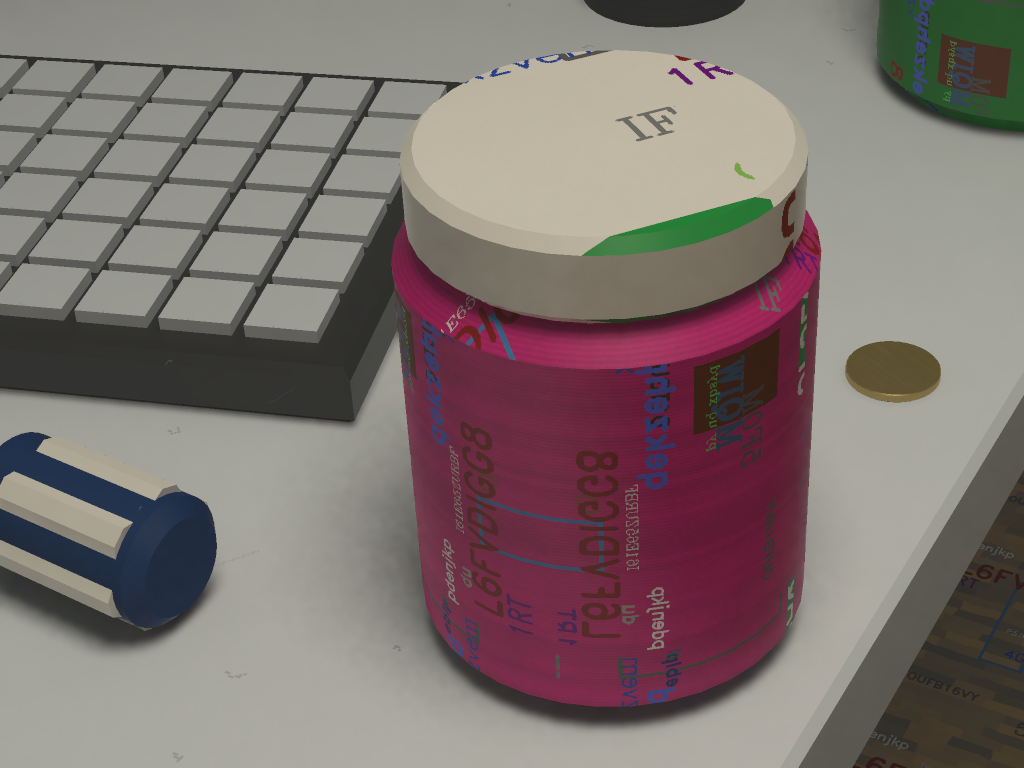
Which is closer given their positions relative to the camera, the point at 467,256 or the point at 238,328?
the point at 467,256

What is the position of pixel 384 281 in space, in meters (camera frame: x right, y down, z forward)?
(-0.028, -0.022, 0.427)

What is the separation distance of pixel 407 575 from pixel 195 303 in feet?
0.283

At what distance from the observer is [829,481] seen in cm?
38.7

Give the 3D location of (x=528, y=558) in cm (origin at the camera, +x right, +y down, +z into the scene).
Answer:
(0.3, 2.8, 31.6)

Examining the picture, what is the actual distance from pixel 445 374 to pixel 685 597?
5.5 cm

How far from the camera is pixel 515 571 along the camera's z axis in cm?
31.9

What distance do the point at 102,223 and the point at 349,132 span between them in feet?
0.225

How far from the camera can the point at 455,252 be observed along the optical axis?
0.961 ft

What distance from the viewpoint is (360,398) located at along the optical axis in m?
0.410

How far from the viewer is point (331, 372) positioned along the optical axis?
15.82 inches

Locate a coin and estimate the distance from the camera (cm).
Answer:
(893,371), 41.2 cm

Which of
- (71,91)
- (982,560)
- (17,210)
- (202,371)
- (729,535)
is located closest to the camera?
(729,535)

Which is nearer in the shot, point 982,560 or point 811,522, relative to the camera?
point 811,522

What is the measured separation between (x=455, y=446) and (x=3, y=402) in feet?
0.486

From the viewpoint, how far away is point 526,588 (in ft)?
1.050

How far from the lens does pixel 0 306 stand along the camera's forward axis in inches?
16.62

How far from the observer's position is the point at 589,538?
1.016 ft
